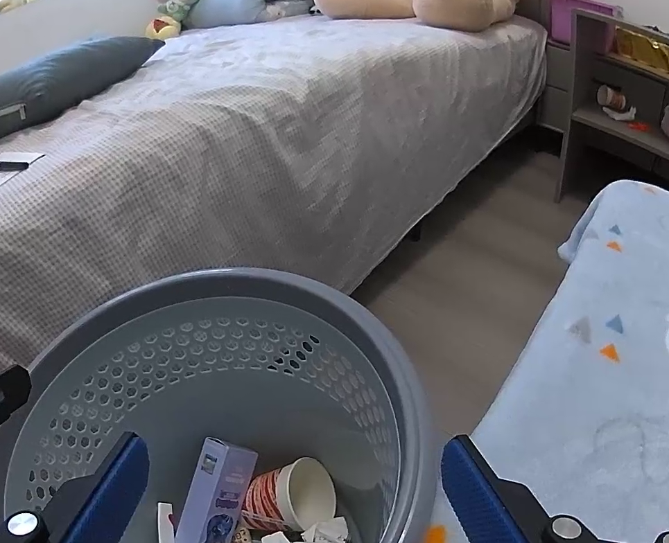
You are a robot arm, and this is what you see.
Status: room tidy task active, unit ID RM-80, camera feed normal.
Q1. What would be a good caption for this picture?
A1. A gripper reaches toward a grey basket of discarded items beside a bed.

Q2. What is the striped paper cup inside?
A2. The grey basket

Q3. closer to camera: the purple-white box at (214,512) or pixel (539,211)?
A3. the purple-white box at (214,512)

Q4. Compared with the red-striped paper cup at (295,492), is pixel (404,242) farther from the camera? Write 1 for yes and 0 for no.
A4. 1

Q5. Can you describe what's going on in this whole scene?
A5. This looks like a bedroom, with a checked cover on a bed and a light blue blanket with small triangles on the right. In the foreground, a grey basket with a band of holes contains a purple box, a paper cup and some other scraps. Two dark blue gripper fingers show at the bottom of the view.

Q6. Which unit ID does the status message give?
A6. The unit ID given is RM-80.

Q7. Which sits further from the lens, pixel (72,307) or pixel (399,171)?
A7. pixel (399,171)

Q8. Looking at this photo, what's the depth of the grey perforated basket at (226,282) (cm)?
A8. 28 centimeters

